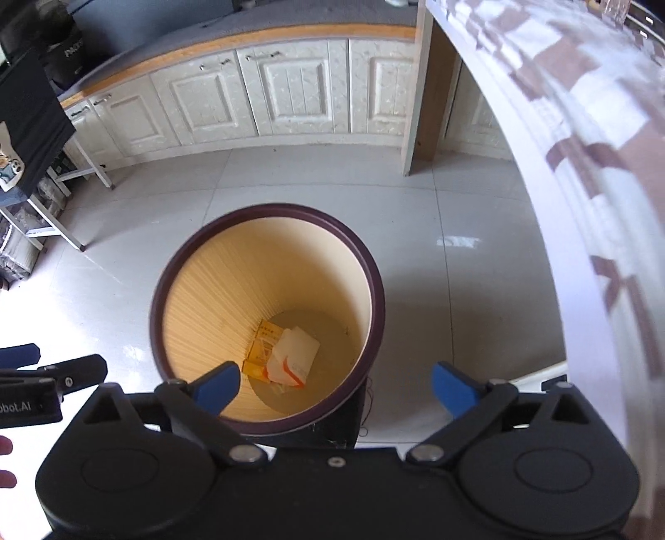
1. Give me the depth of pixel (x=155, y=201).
103.5 centimetres.
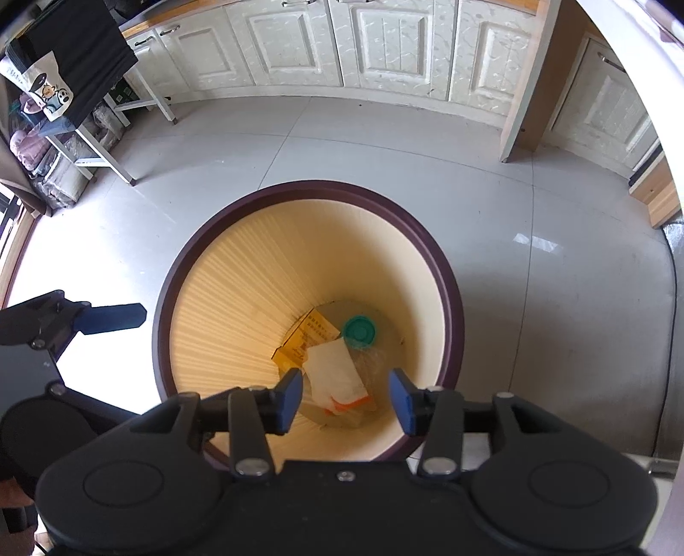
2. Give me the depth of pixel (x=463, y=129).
86.3 centimetres.
